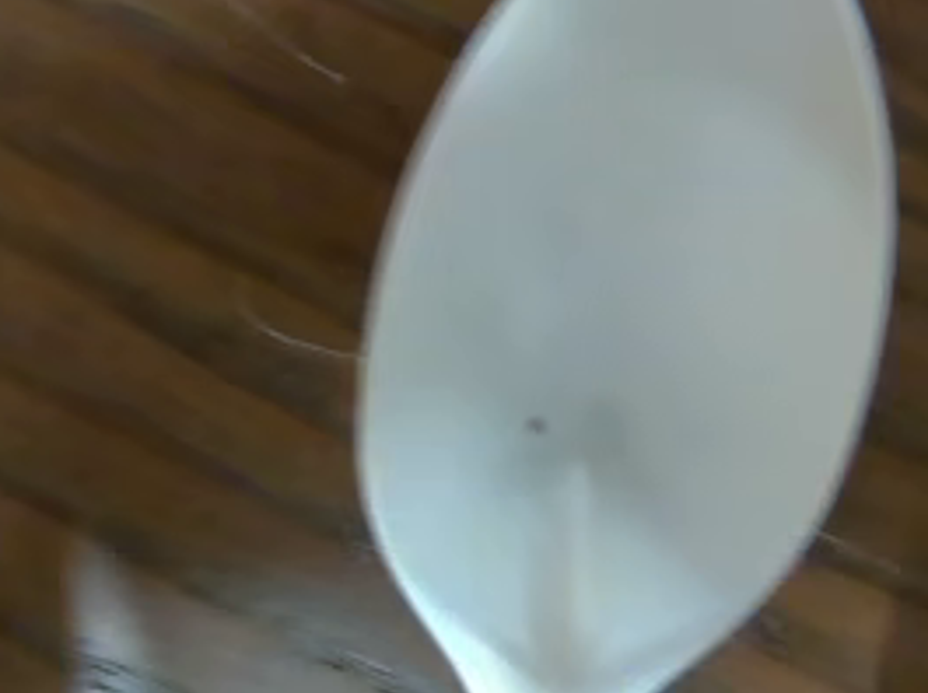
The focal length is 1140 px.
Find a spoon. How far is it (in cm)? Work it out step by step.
Location: (632, 295)
Edge pixels: (357, 430), (817, 522)
Apparent size = sqrt((817 - 357)**2 + (522 - 430)**2) = 469 px
Physical size ~ 4.0 cm
Depth = focal length * physical size / apparent size = 1140 * 4.0 / 469 = 9.7 cm
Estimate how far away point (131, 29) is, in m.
0.092
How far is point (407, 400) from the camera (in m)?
0.095
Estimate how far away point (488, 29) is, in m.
0.089
